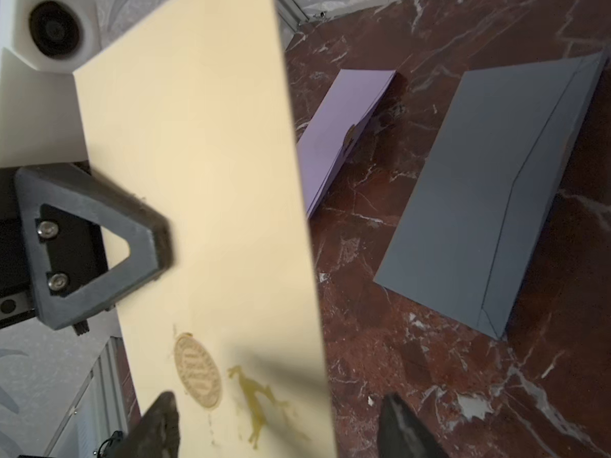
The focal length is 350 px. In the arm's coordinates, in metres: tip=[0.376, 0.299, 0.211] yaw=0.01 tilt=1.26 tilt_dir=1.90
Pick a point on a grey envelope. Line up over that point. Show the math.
Grey envelope: at (487, 197)
Spot straight below the gripper: (277, 406)
Gap right in the picture ~ 0.046 m
Gap up in the picture ~ 0.166 m
Picture right, in the arm's axes = (cos(yaw), sin(yaw)) = (cos(0.01), sin(0.01)) = (1.000, 0.010)
Picture up, in the arm's axes = (-sin(yaw), cos(yaw)) = (-0.010, 1.000)
Move = gap right * picture right + gap up * picture up = 0.046 * (1.000, 0.010) + 0.166 * (-0.010, 1.000) = (0.044, 0.166) m
Target = tip + move = (0.376, 0.299) + (0.044, 0.166) = (0.420, 0.465) m
Distance to move = sqrt(0.044**2 + 0.166**2) = 0.172 m
Lined up already (within 0.02 m)? 0.172 >= 0.02, so no
